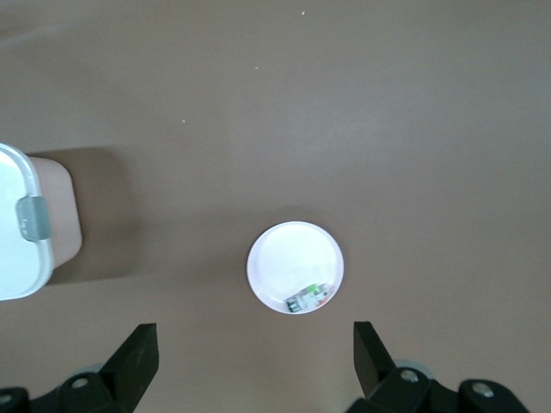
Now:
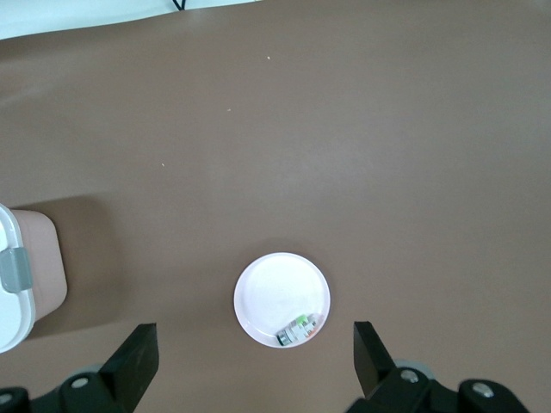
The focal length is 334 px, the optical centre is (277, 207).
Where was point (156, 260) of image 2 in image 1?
[171, 218]
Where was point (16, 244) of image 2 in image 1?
[35, 193]
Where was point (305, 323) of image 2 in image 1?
[316, 293]
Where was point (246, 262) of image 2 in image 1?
[262, 228]
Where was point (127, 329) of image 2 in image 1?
[140, 283]
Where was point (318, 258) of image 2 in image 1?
[335, 229]
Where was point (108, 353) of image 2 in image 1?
[120, 305]
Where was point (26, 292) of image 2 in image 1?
[44, 242]
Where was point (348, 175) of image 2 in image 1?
[374, 147]
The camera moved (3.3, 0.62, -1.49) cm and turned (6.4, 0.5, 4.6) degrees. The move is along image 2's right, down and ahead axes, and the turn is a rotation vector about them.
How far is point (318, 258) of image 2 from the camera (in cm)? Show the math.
Same point in image 1: (335, 229)
Lens distortion: small
With the camera's turn undone = (335, 229) rotated by (-6.4, -0.5, -4.6) degrees = (336, 262)
Shift in x = 336 - 318 = 18 px
Pixels from centre = 336 - 277 = 59 px
Depth = (focal length * move right - pixels from centre * move ahead) / shift = (334 * 3.3 - 59 * (-1.49)) / 18 = (1102.2 - (-87.91)) / 18 = 1190.11 / 18 = 66.1 cm
